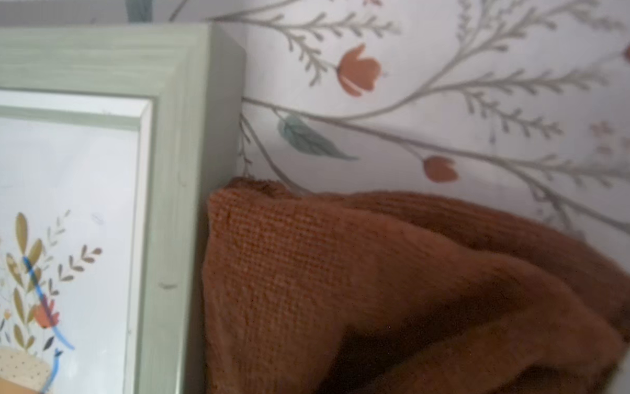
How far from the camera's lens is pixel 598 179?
8.7cm

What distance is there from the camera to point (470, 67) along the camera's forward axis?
0.300 feet

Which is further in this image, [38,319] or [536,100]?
[38,319]

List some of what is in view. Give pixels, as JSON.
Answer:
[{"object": "cloth", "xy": [396, 326]}]

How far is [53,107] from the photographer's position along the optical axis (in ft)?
0.343

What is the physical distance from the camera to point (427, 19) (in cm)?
9.3

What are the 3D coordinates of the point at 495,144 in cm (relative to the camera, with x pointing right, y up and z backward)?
(4.2, 1.1, -9.1)

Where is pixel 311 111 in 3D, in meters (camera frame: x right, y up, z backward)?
(-0.002, 0.022, -0.099)

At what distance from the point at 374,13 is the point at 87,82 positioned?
0.084 metres

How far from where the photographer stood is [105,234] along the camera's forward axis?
0.360ft

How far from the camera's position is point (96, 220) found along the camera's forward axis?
111 millimetres

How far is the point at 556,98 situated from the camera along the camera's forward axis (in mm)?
88

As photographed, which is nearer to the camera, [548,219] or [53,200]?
[548,219]

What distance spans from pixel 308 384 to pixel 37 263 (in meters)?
0.107

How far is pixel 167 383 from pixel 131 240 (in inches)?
1.68

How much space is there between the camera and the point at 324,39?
0.321 feet

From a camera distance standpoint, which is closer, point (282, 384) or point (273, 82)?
point (282, 384)

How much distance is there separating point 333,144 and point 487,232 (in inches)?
1.67
